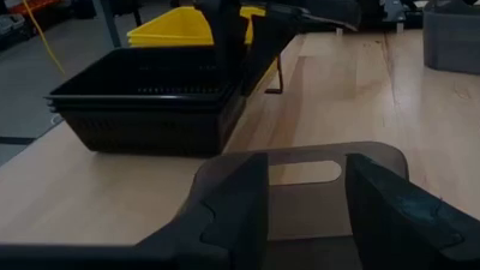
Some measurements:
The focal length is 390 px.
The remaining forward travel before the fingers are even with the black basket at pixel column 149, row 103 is 0.207 m.
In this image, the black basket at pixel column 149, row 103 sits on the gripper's left.
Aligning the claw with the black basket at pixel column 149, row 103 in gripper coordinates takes 0.118 m left and 0.052 m down.
